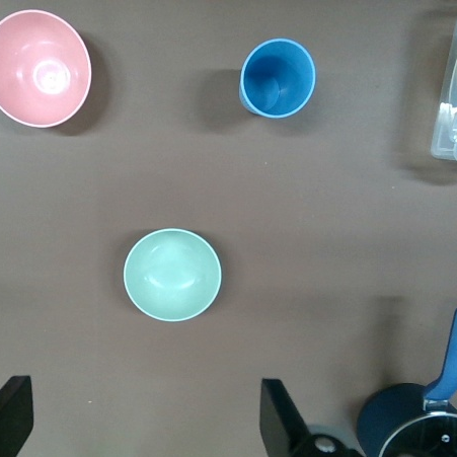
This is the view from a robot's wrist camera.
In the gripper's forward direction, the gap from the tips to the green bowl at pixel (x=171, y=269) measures 0.424 m.
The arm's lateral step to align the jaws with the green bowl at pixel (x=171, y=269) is 0.009 m right.
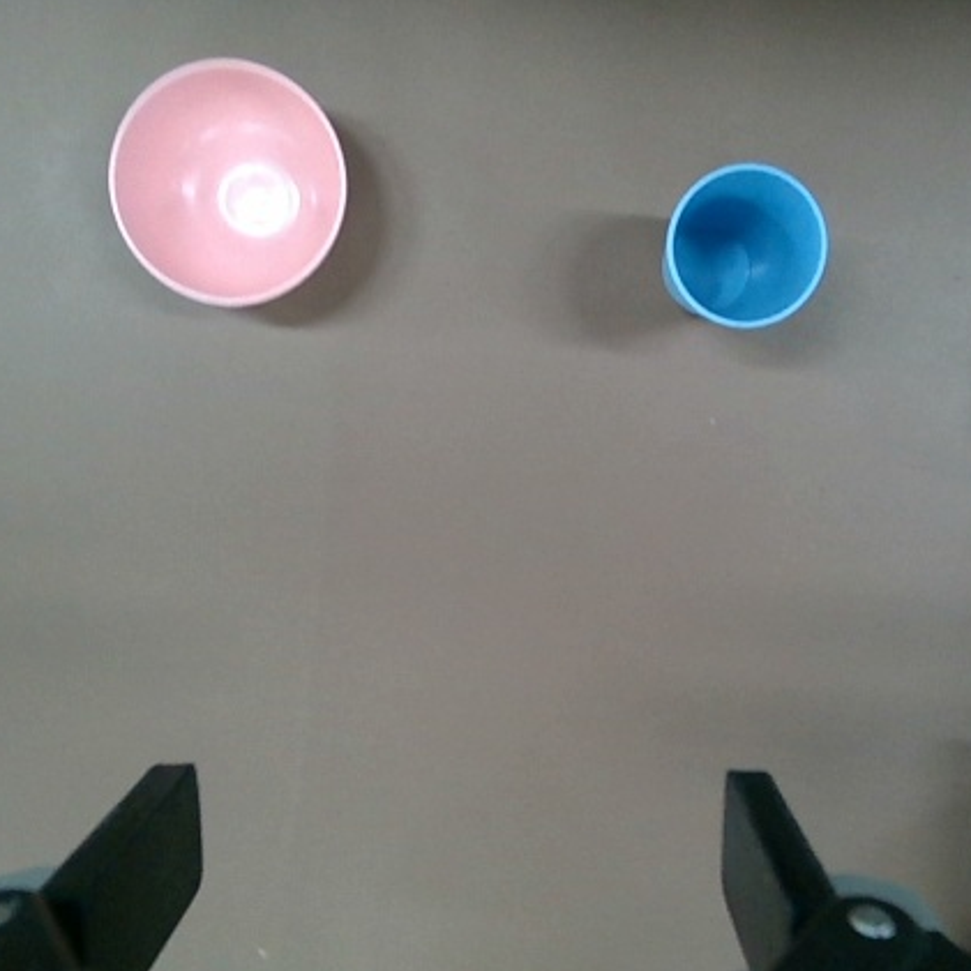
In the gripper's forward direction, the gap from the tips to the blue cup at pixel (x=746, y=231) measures 0.387 m.
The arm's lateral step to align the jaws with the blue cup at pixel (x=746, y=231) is 0.144 m right.
